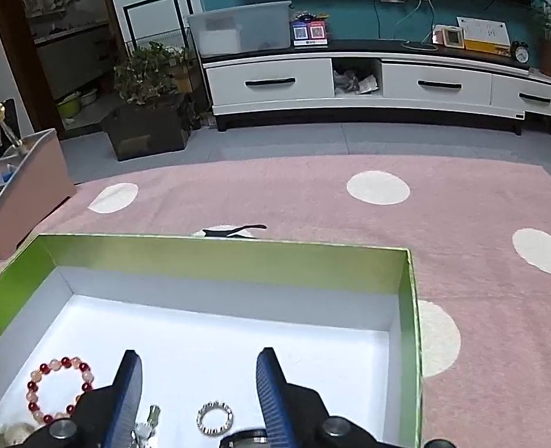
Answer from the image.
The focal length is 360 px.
From the camera's point of view, is pixel <282, 232> or pixel <404, 116> farther away?
pixel <404, 116>
Say how much deeper pixel <60, 122> sits than pixel <481, 379>. No need to be exact.
approx. 221cm
Pixel <67, 98> vs pixel <308, 48>, which is nearer the lens?
pixel <308, 48>
Please report the distance between the lens and pixel <211, 132>. No need to be exact.
approx. 183cm
Tell me the distance between pixel <282, 232> and pixel <404, 116>. No need to be exact.
approx. 161cm
